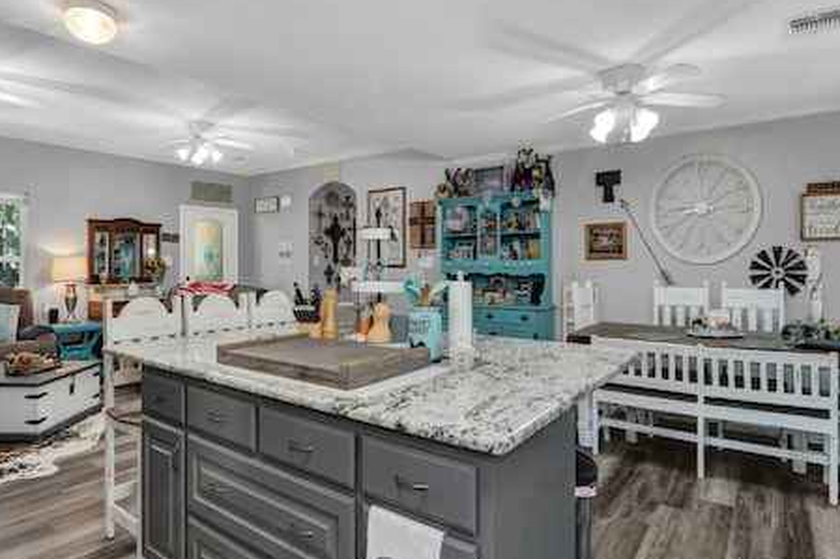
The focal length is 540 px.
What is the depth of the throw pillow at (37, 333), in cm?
510.9
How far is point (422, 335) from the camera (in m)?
1.86
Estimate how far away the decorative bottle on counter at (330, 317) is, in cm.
207.6
